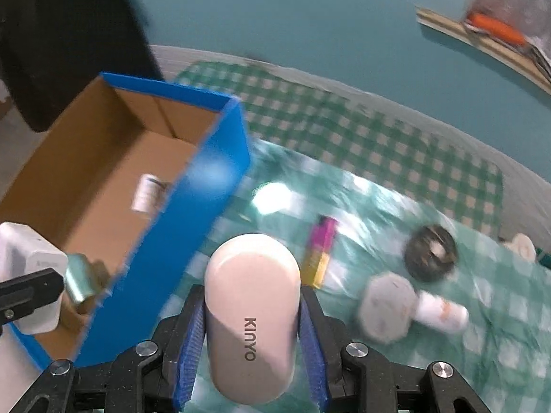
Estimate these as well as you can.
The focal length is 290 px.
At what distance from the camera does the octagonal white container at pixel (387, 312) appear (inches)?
9.7 inches.

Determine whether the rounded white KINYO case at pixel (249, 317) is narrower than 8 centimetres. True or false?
True

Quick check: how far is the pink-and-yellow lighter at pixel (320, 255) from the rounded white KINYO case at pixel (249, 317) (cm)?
Approximately 20.0 centimetres.

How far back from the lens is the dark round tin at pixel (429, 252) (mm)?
Around 256 millimetres.

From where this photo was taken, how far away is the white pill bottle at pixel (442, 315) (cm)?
Somewhere near 22.4 centimetres.

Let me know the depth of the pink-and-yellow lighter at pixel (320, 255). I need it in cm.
About 28.9 centimetres from the camera.

